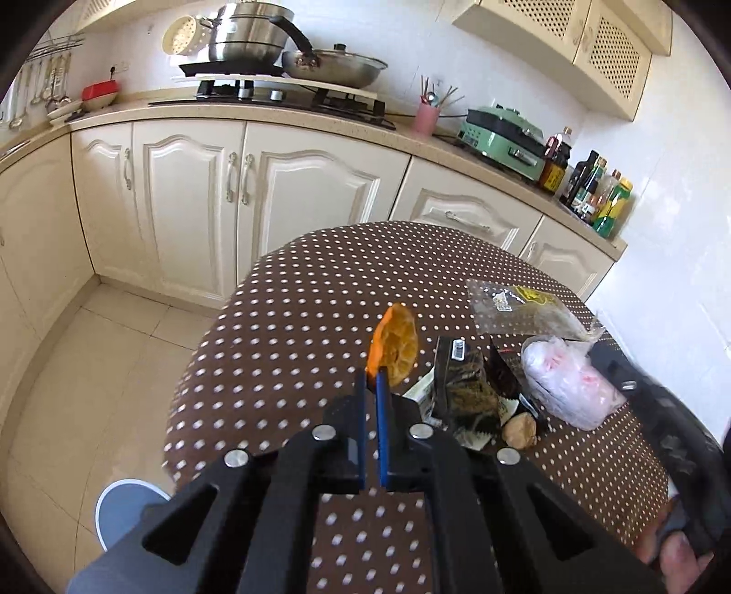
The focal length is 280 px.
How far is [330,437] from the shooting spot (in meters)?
0.076

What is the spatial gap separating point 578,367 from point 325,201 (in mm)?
649

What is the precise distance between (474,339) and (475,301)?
0.051 metres

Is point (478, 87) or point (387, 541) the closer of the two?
point (387, 541)

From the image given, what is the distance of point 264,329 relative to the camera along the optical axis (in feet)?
0.605

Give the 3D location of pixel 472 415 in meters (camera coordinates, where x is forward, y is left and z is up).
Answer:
(0.155, -0.064, -0.067)

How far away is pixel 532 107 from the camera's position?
850mm

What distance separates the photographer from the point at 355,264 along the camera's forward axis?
10.57 inches

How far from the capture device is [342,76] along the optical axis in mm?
599

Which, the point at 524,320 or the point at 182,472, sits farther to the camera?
the point at 524,320

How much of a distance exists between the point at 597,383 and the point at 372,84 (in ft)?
3.883

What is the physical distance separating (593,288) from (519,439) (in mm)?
1011

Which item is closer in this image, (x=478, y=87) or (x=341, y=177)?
(x=341, y=177)

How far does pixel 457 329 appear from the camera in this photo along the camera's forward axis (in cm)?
23.9

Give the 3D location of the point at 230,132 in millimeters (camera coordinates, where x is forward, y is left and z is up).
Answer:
(537, 341, 429)

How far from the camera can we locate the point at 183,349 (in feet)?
2.839

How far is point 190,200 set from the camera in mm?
658
